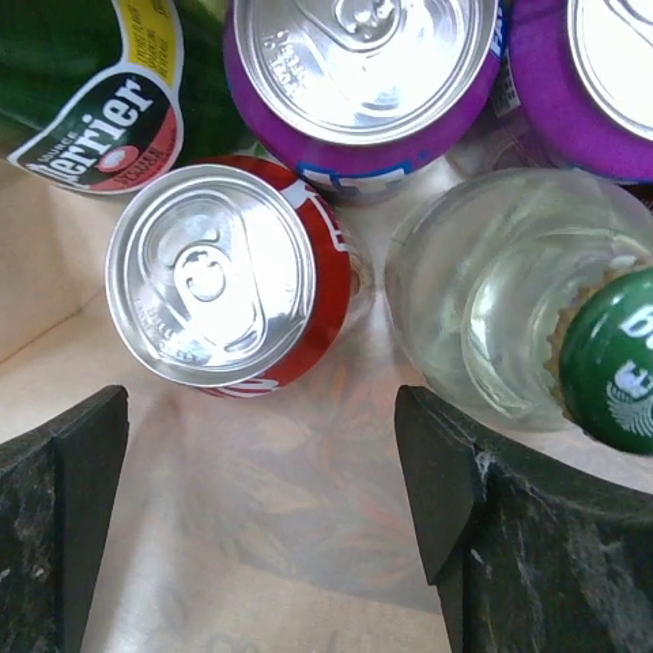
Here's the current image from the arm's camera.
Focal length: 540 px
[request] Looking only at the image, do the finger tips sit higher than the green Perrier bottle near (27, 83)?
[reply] No
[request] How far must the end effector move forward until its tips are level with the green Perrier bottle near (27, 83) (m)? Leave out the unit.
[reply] 0.017
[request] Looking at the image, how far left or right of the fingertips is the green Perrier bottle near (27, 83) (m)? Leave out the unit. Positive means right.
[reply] -0.041
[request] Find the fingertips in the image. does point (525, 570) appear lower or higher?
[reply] Lower
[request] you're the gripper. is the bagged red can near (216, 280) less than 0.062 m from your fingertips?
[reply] Yes
